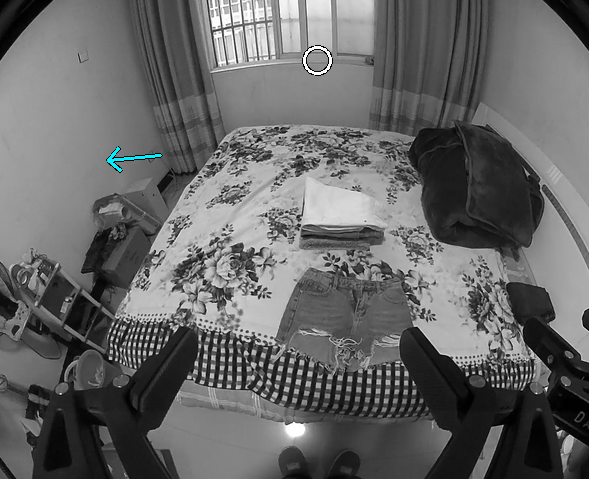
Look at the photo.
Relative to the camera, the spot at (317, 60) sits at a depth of 159.4 centimeters.
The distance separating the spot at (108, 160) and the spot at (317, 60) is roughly 185.3 centimeters.
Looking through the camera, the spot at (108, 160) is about 149.5 centimeters away.
